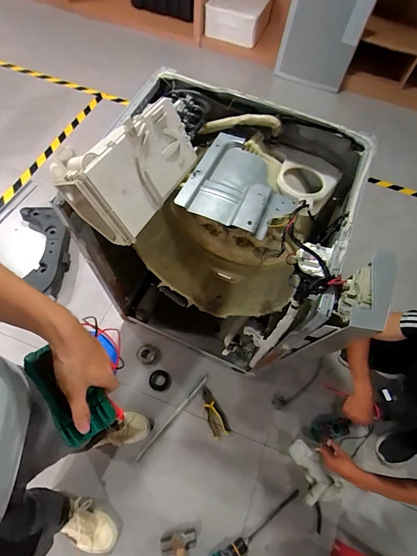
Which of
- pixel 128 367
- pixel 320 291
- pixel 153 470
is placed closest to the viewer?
pixel 320 291

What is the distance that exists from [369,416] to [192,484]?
0.624 m

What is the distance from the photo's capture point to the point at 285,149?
85.8cm

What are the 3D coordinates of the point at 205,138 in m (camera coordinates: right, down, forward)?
(-0.008, -0.368, 0.815)

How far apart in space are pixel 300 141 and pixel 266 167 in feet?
0.440

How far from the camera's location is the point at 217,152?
767 mm

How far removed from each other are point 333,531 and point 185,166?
1.227 m

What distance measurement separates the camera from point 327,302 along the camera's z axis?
0.554m

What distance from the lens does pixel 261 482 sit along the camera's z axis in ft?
3.547

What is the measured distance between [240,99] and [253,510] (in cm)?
125.1

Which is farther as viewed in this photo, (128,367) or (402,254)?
(402,254)

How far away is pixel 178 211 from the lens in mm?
1108

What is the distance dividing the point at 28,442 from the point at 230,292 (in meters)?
0.830

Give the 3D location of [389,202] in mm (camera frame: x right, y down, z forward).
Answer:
(975, -404, 1665)

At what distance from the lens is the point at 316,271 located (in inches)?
23.70

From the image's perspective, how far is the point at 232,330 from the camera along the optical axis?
1.277 metres

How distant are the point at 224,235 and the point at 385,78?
69.59 inches

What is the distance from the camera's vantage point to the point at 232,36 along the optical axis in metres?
1.974

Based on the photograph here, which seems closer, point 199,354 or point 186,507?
point 186,507

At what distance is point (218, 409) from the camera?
117.3cm

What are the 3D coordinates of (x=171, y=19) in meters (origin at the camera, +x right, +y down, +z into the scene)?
(-0.253, -1.787, 2.145)

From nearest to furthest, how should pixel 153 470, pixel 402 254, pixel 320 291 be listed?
pixel 320 291
pixel 153 470
pixel 402 254

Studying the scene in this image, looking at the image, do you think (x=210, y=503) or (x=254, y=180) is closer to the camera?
(x=254, y=180)
